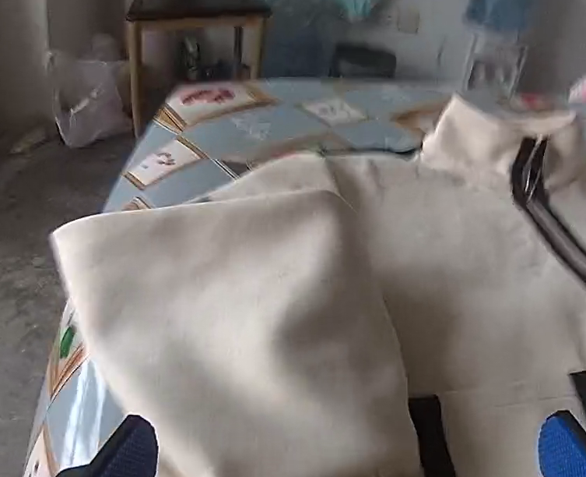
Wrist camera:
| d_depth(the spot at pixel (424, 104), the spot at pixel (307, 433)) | 409 millimetres |
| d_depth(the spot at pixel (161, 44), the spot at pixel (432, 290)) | 1378 millimetres |
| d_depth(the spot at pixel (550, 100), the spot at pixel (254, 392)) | 492 millimetres |
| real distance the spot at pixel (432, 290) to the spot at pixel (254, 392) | 152 millimetres |
